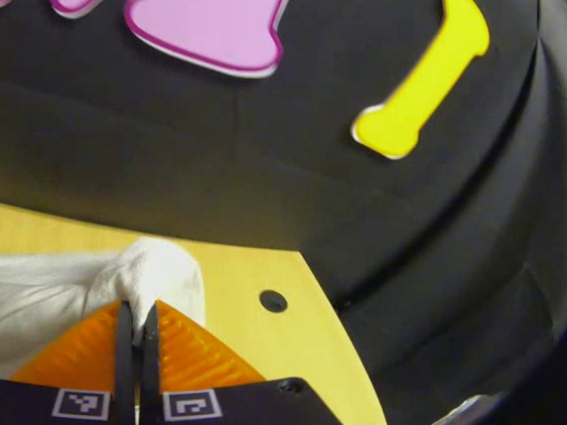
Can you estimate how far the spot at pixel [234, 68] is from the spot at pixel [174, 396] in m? They're about 0.278 m apart.
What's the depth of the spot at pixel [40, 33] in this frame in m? That's 0.160 m.
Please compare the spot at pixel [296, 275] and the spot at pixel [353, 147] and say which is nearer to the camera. The spot at pixel [353, 147], I think.
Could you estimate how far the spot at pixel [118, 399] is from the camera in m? The depth is 0.062 m.
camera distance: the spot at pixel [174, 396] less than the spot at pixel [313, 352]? Yes.
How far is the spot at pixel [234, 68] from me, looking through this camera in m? I'd estimate 0.262 m.
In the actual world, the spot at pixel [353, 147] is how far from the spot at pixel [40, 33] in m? roughly 0.373 m
